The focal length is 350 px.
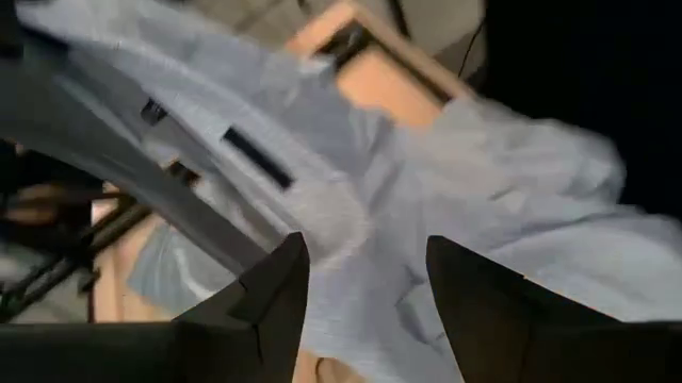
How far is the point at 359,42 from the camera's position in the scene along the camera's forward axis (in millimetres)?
658

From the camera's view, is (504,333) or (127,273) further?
(127,273)

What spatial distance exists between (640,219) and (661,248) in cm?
3.4

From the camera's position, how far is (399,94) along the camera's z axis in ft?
1.867

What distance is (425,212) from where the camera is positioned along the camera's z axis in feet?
1.468

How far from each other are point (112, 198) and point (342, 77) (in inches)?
19.33

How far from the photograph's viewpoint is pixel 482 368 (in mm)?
75

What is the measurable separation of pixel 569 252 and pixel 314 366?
32.9cm

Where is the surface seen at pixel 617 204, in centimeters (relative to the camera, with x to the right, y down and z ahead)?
(31.3, 1.5, 38.0)

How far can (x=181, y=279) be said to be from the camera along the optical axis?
0.544m

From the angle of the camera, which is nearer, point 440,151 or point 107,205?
point 440,151

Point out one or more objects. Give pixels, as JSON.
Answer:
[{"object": "shirt", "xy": [353, 202]}]

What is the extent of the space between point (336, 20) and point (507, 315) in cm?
75.2

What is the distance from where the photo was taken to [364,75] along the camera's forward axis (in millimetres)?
621

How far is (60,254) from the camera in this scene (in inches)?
26.65

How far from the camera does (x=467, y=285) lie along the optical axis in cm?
8.0

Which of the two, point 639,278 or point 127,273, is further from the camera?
point 127,273

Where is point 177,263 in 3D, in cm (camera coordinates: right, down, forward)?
(-25.9, 11.7, 55.6)
